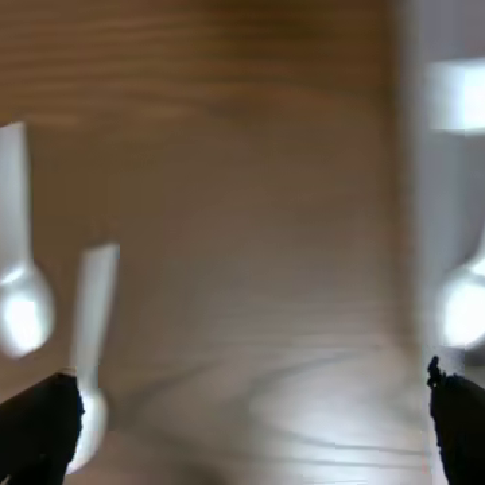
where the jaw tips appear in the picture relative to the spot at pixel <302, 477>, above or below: above
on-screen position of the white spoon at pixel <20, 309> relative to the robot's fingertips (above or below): above
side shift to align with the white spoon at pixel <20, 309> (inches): 6.8 left
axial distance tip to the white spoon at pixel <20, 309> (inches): 7.9
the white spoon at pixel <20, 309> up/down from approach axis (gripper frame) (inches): 4.6 down
